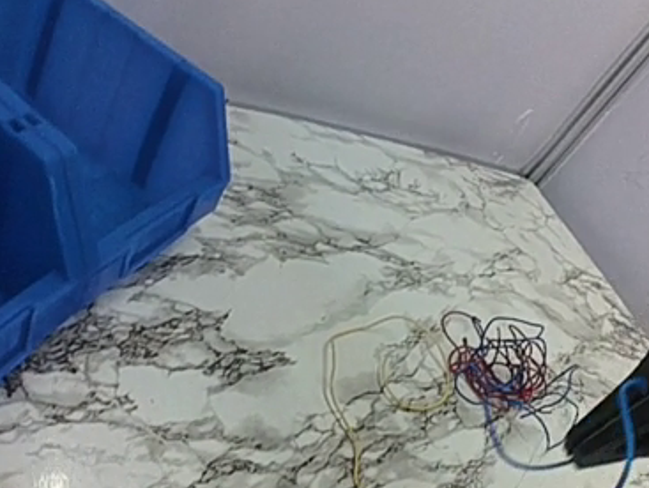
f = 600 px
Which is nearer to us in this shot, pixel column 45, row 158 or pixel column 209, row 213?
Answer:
Pixel column 45, row 158
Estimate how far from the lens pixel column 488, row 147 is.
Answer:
869mm
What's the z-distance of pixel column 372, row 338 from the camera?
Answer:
462mm
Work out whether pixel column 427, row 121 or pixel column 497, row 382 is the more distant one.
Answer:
Pixel column 427, row 121
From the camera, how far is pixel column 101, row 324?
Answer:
356mm
